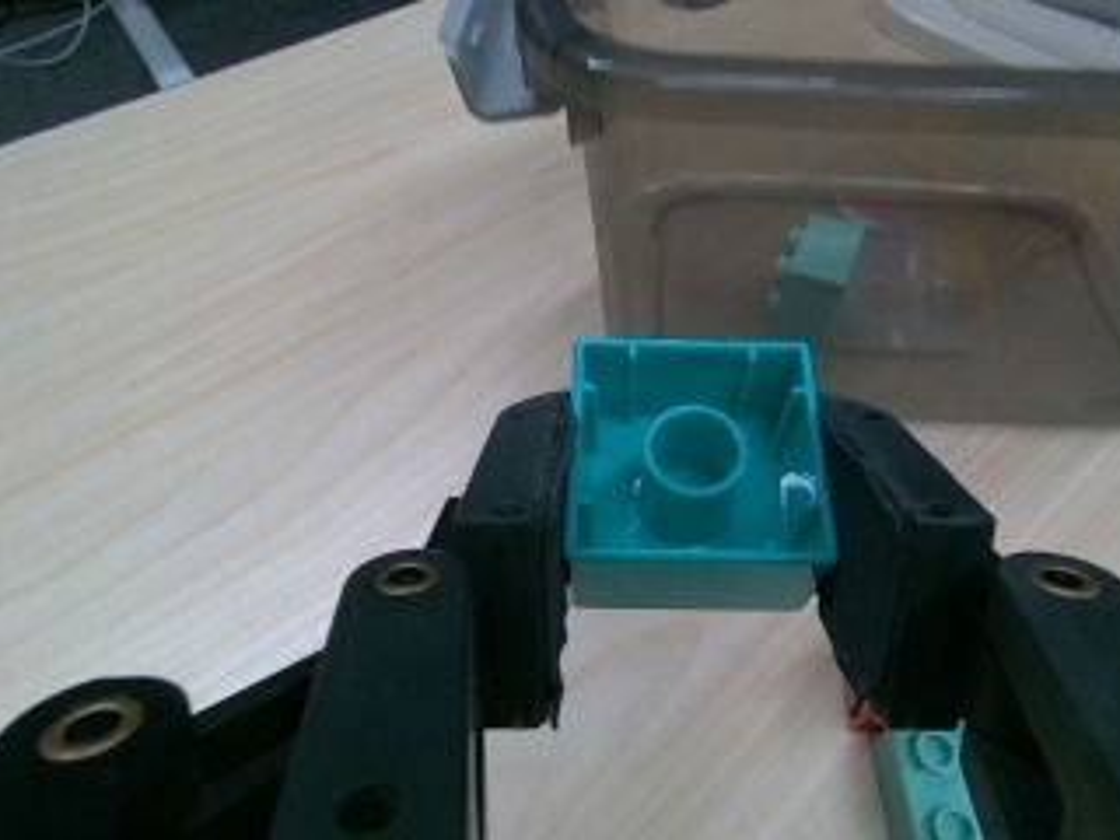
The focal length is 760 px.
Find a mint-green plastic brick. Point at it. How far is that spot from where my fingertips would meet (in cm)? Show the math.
Where the fingertips would meet: at (690, 470), depth ≈ 11.4 cm
Mint-green plastic brick: at (694, 498), depth ≈ 9.1 cm
Forward = object depth − fingertip depth = 9.1 − 11.4 = -2.3 cm
Right of the fingertips ≈ -0.1 cm
Down from the fingertips ≈ 0.2 cm
Total distance = √(forward² + right² + down²) = √((-2.3)² + (-0.1)² + 0.2²) = 2.3 cm
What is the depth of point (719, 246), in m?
0.187
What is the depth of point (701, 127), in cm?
15.5
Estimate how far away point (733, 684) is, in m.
0.202
